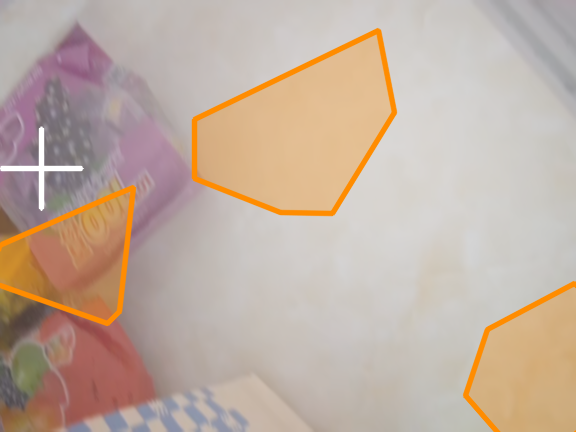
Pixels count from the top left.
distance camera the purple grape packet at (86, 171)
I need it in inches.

12.7

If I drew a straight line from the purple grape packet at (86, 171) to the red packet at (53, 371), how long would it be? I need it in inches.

5.6

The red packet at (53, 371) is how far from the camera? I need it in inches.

12.6

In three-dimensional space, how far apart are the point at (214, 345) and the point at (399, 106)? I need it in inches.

8.5

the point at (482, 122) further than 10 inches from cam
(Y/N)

Y

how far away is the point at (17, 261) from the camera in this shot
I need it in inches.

13.0

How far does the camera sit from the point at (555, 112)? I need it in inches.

14.2

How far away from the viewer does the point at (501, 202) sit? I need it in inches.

14.0

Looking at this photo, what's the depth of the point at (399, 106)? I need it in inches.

14.7

